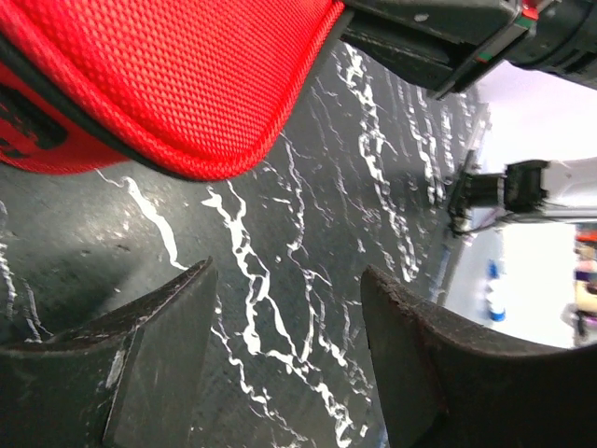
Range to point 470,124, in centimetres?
71.8 cm
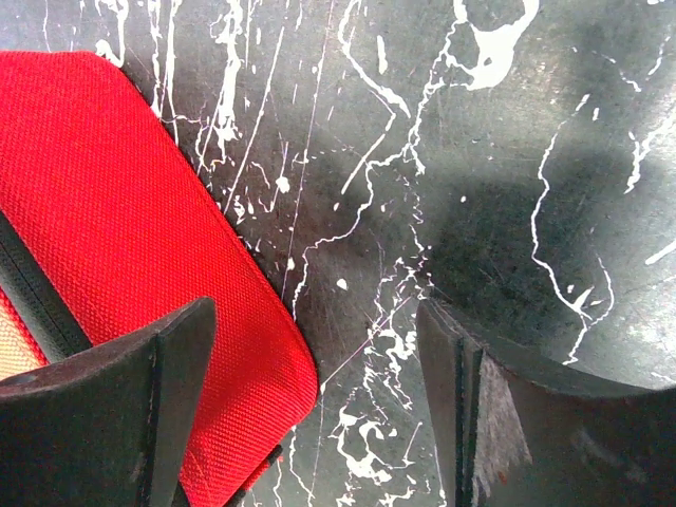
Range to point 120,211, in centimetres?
16.0 cm
